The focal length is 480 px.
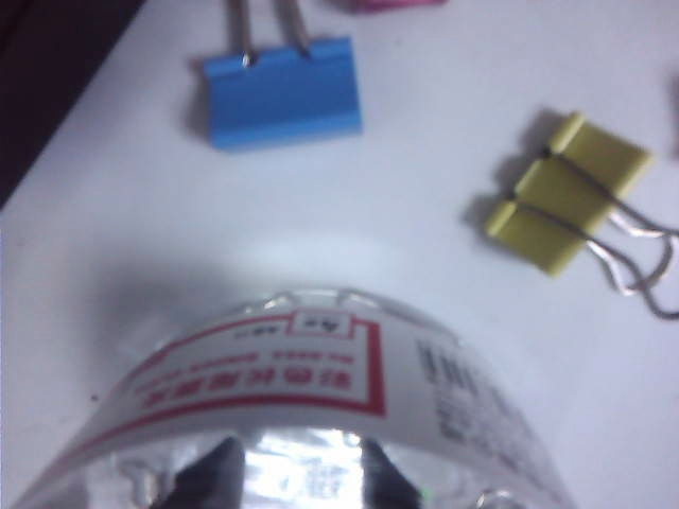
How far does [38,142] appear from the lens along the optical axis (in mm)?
78

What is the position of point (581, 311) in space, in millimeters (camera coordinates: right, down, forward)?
(45, 11, 94)

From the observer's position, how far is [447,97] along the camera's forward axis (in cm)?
8.2

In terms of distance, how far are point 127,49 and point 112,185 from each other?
2.4cm

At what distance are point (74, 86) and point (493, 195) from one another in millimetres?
72

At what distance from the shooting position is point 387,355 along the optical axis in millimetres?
76

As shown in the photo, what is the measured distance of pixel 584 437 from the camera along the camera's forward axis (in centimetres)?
10.3

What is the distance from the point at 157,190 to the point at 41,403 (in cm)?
5.6

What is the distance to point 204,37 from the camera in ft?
0.269

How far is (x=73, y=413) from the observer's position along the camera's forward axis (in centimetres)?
10.5

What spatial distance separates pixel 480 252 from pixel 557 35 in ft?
0.126

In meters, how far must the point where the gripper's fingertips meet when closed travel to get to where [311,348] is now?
0.030

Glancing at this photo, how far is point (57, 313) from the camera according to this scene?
0.097 metres

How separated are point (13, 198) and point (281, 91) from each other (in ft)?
0.179

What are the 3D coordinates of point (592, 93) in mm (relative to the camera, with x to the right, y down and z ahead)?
(41, -27, 81)

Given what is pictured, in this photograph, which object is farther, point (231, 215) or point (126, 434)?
point (231, 215)

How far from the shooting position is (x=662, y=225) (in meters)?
0.088

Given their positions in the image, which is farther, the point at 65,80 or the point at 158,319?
the point at 158,319

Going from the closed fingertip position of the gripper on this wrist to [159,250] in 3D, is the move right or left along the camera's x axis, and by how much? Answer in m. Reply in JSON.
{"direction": "left", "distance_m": 0.027}

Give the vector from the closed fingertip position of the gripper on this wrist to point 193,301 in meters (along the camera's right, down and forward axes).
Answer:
(-0.021, -0.029, 0.000)

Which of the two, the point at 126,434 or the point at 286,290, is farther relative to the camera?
the point at 286,290

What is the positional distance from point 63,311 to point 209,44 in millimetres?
59

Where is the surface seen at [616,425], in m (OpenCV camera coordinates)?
(0.057, 0.036, 0.102)

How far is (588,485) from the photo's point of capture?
0.352 feet
